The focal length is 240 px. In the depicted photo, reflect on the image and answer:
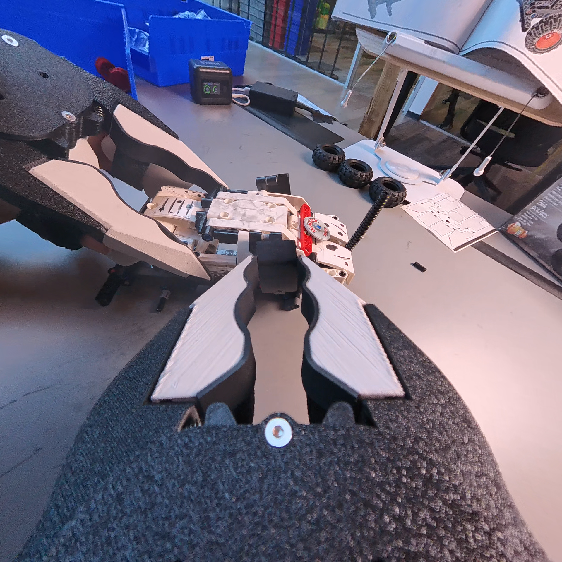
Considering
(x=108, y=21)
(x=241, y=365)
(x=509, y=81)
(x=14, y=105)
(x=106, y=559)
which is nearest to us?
(x=106, y=559)

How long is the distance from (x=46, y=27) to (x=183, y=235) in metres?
0.555

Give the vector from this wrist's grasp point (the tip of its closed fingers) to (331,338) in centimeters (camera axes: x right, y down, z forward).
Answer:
(1.7, 3.4, -7.3)

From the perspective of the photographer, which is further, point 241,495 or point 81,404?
point 81,404

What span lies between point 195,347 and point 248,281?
4.6 centimetres

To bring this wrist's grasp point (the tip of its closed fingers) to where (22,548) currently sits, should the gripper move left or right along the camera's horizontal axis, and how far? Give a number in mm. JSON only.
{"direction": "left", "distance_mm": 128}

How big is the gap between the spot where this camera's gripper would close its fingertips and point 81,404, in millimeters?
163

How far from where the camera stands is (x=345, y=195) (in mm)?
368

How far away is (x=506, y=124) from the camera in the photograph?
5.378ft

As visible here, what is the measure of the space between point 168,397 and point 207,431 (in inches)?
0.69

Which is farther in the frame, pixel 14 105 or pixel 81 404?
pixel 81 404

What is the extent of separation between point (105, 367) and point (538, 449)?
1.127 feet

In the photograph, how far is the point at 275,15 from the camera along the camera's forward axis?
3758 mm

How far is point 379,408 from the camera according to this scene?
60 millimetres

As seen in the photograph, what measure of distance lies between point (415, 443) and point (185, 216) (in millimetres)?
172

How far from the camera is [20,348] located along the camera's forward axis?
0.551 feet

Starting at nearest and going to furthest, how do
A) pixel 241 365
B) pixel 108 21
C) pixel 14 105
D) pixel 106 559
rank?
pixel 106 559 < pixel 241 365 < pixel 14 105 < pixel 108 21

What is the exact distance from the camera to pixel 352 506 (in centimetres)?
4.2

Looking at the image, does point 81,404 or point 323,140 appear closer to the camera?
point 81,404

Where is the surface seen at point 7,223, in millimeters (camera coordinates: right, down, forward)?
(-264, -56, 227)

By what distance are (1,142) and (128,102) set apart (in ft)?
0.270

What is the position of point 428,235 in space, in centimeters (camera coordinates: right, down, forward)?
(21.7, -6.6, 34.5)

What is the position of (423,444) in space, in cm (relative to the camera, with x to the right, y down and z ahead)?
(3.2, 3.7, 5.3)

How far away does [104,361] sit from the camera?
0.566 feet

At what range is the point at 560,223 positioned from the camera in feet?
1.056

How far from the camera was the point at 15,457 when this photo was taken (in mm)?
135

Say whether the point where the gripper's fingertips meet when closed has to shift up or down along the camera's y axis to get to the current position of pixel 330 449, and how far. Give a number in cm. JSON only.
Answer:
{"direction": "down", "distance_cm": 4.9}
